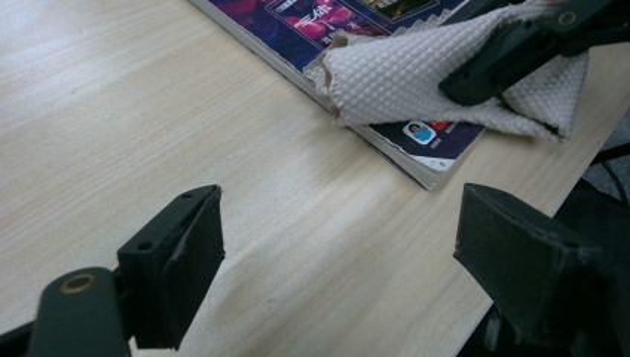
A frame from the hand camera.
Give an estimate of the distance between the surface at (x=91, y=261) and the surface at (x=473, y=320).
14.3 cm
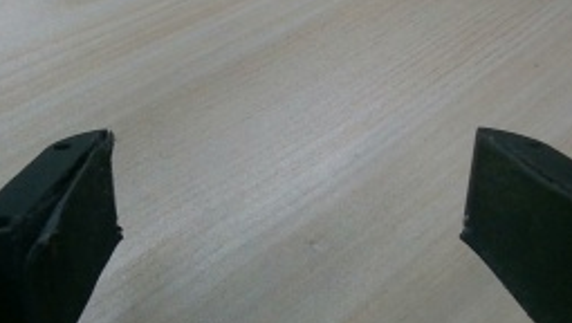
Give an estimate of the distance between the surface at (x=362, y=23) and the surface at (x=220, y=294).
10.4 cm
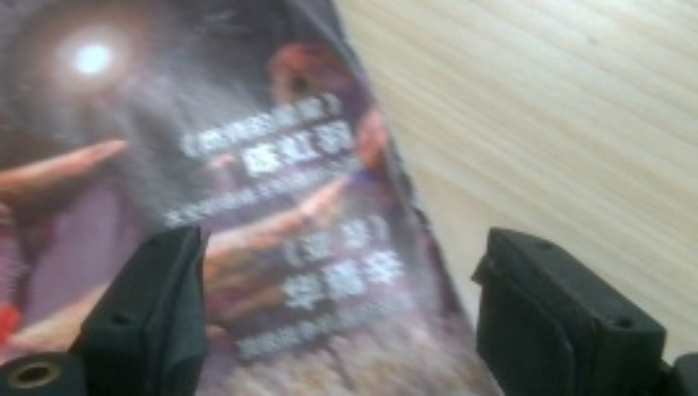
Give an estimate of the distance between the surface at (x=230, y=394) and the surface at (x=608, y=293).
7.7 cm
